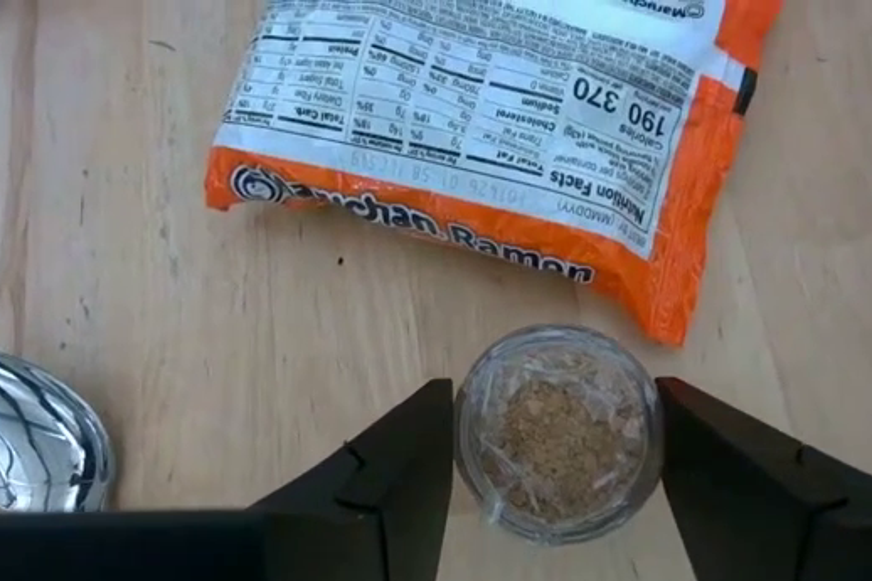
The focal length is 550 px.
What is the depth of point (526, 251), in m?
0.133
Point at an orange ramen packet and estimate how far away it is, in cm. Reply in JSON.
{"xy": [497, 125], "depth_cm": 13.2}
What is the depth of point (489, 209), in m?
0.130
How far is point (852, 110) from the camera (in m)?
0.149
